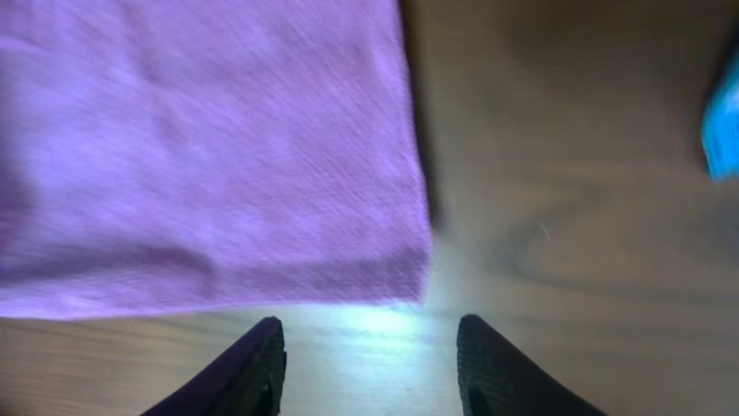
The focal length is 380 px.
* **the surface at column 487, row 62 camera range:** 7 inches
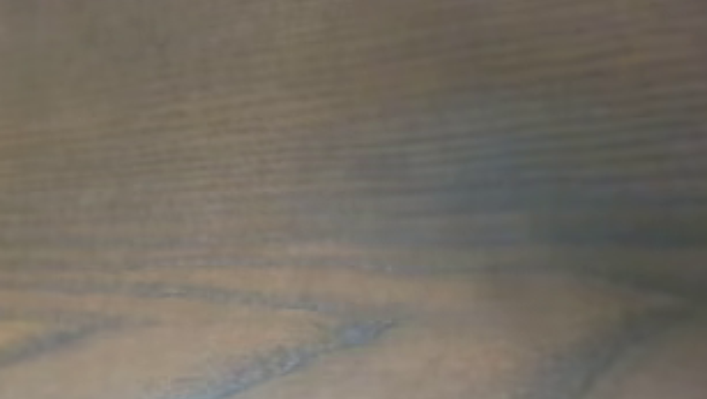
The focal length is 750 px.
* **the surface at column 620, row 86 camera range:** 10 inches
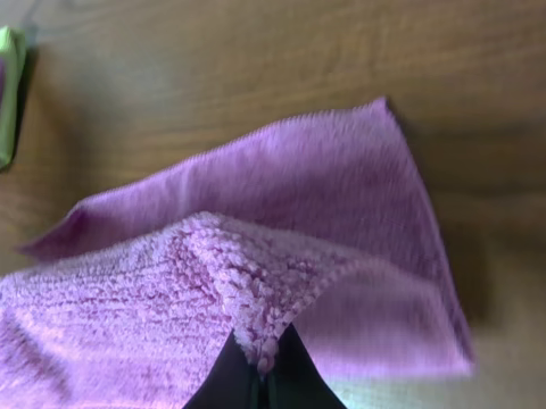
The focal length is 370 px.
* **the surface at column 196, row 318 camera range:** 6 inches
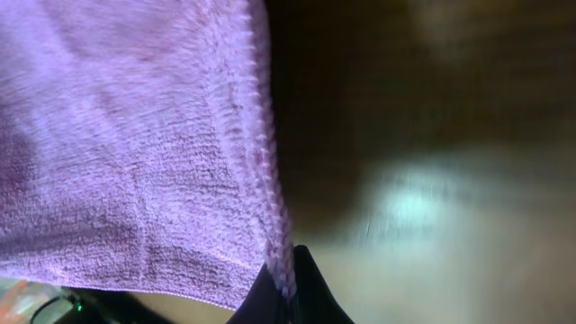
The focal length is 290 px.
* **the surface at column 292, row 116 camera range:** 4 inches
